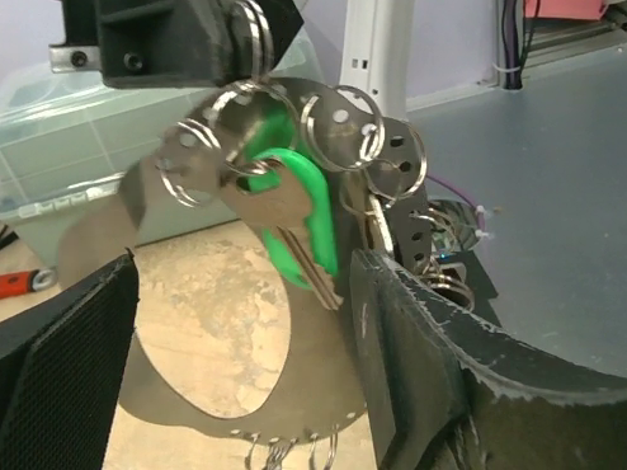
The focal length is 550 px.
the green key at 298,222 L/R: right
